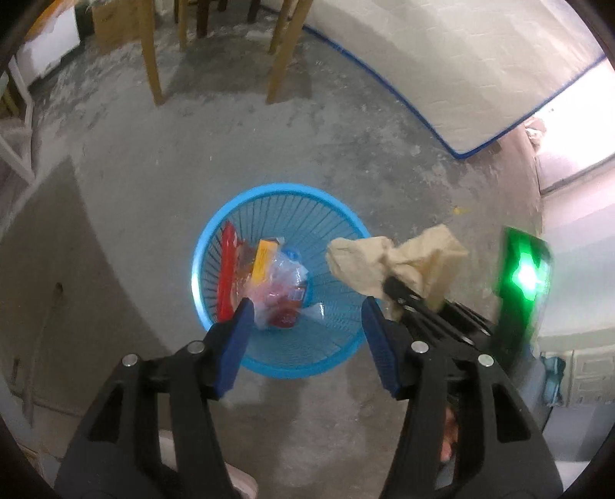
How far away from the viewer does the spot at (249, 74) sit? Give it in centimetres. Tell me briefly.
Looks like 61.7 centimetres.
I want to know how far the spot at (328, 215) is from the camera. Give it in centimetres. Tell me briefly.
34.8 centimetres.
Next, the distance between the spot at (328, 215) and the spot at (305, 117). Give it in centimetres. Tell me briefly.
I'd say 44.1 centimetres.
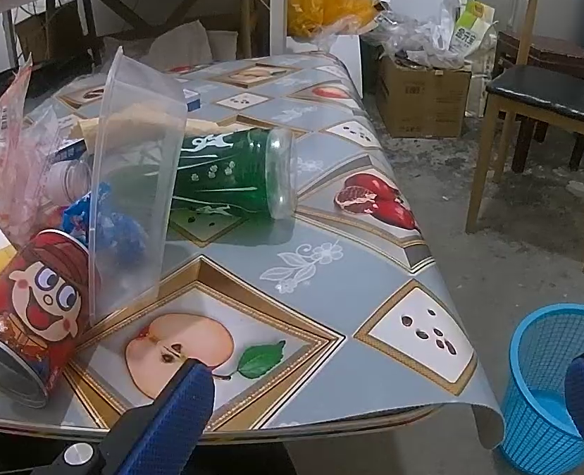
How far away from the viewer does the spot at (427, 425) sit? Give it in centimetres. Tell me briefly.
Looks like 68.3 centimetres.
I want to know how far the spot at (487, 361) is from the camera. Give it in centimetres. Tell me briefly.
77.3 centimetres.
Next, the distance between the spot at (392, 146) and the spot at (119, 298). Give it in centimetres. Tell me briefly.
I'd say 142.5 centimetres.
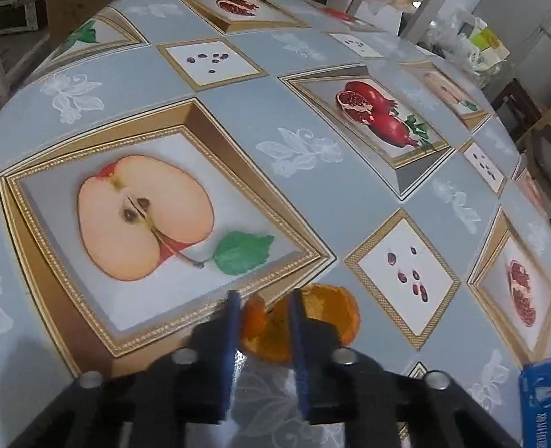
How far away from the viewer does the spot at (153, 266) sit? Give it in centimetres. Tell me briefly.
Looks like 12.7 centimetres.
I want to know how far the spot at (398, 165) is from the camera. Give it in centimetres. Tell me briefly.
22.0 centimetres.
Next, the distance between the spot at (426, 42) and the spot at (153, 266). Give it in centimetres. Tell me briefly.
I'd say 147.7 centimetres.
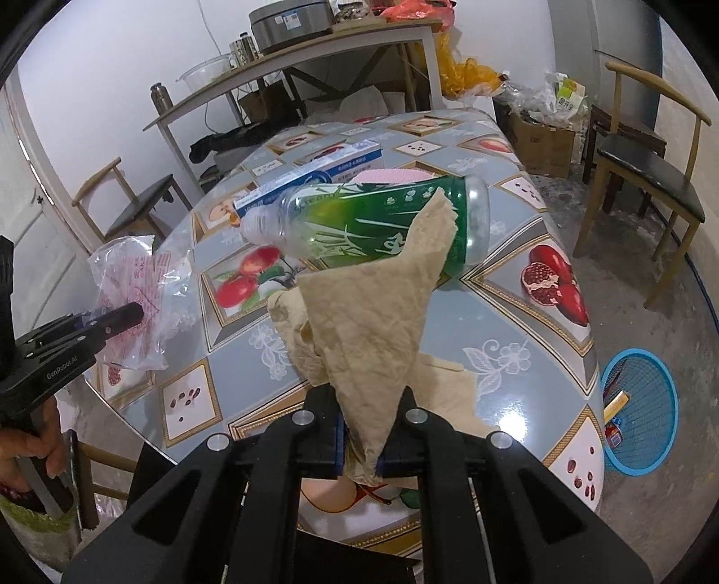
How far away from the viewer does the spot at (334, 78) sit? Give it in centimetres. Tell me briefly.
Looks like 135.5 centimetres.
I want to know how far the spot at (268, 83) is from the camera. Give it in centimetres. Tell me briefly.
138.1 centimetres.
Next, the distance between the spot at (296, 378) and the spot at (275, 282). Give it in centimetres. Tell me briefly.
I'd say 10.8 centimetres.
